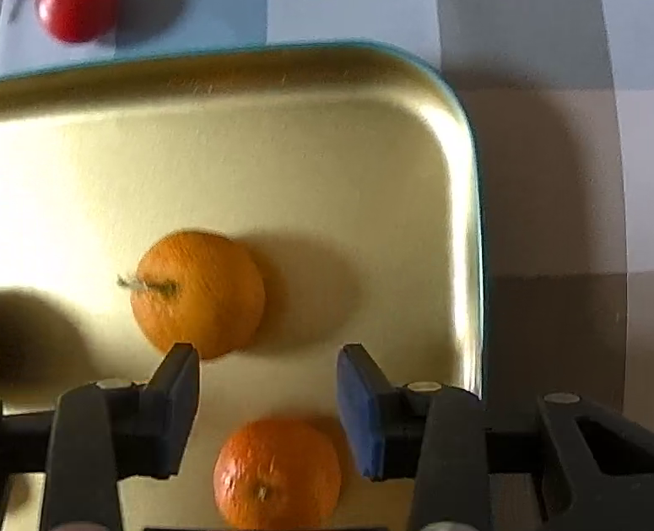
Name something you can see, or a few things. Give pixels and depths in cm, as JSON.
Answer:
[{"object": "small orange", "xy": [277, 470], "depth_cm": 18.5}, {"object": "big orange", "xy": [197, 292], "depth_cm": 18.7}, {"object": "tray", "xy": [471, 201], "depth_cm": 18.7}]

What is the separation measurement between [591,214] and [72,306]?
0.641 ft

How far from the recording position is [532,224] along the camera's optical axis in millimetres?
208

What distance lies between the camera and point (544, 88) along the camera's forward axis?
208 mm

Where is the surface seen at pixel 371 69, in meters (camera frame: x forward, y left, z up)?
(0.198, -0.015, 0.063)

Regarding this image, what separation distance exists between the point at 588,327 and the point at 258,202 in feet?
0.41

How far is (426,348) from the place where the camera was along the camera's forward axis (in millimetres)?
211

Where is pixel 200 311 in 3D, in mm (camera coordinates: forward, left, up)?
(188, 38, -14)

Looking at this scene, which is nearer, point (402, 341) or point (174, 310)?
point (174, 310)

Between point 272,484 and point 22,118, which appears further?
point 22,118

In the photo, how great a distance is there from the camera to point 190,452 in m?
0.22

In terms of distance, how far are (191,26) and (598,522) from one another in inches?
8.80

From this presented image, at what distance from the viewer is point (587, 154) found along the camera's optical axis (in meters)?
0.21

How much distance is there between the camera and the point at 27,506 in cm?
23.1

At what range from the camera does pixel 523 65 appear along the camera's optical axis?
21.0 centimetres

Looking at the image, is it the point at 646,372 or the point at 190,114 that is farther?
the point at 190,114

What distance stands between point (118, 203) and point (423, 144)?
115mm

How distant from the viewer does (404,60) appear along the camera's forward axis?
0.601 ft
